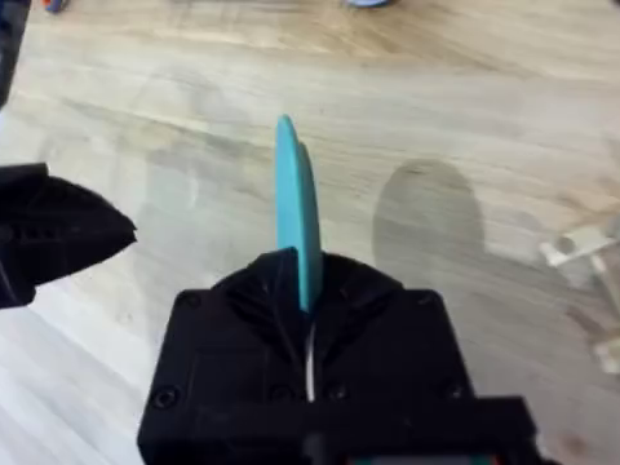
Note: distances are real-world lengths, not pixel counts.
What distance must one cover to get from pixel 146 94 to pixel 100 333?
0.897 ft

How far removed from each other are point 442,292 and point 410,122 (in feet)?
0.430

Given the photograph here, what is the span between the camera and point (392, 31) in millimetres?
375

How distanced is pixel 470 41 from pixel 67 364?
54.2 cm

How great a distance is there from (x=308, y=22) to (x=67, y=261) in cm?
29.5

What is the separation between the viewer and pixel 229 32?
46.6cm

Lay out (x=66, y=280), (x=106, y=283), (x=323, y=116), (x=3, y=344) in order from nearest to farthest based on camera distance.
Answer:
(x=323, y=116)
(x=106, y=283)
(x=66, y=280)
(x=3, y=344)

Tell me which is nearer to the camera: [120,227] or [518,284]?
[120,227]

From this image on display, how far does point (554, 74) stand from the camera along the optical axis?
0.313 meters

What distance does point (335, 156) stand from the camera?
39.4 cm

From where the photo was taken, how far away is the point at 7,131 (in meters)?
0.671

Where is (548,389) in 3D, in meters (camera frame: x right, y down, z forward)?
(0.152, 0.100, 0.304)

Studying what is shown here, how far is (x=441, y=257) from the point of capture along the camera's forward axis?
0.344 metres

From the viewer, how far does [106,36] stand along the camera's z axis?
1.868 ft

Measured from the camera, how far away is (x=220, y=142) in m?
0.461

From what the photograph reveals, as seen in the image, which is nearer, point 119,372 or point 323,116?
point 323,116

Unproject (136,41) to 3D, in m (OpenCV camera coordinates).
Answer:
(-0.201, -0.220, 0.539)

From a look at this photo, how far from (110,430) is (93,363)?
0.247 ft

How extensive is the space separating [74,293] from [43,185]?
1.118ft

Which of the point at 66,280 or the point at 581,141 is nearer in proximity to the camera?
the point at 581,141

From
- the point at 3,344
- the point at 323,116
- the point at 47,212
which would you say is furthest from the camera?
the point at 3,344

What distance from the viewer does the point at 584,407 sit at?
0.963 feet

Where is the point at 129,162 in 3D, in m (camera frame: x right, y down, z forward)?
(-0.203, -0.079, 0.528)
